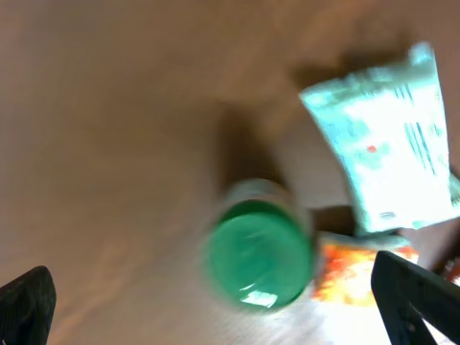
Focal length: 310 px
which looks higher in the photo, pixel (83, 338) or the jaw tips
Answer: the jaw tips
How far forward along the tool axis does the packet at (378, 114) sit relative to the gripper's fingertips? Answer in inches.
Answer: 5.0
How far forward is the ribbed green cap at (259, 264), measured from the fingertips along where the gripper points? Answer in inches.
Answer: 3.0
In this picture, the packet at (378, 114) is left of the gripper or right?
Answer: right
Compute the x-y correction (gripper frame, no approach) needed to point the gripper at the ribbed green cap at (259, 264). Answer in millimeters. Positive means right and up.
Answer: 32, -59
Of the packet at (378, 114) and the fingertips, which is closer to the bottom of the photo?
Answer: the fingertips
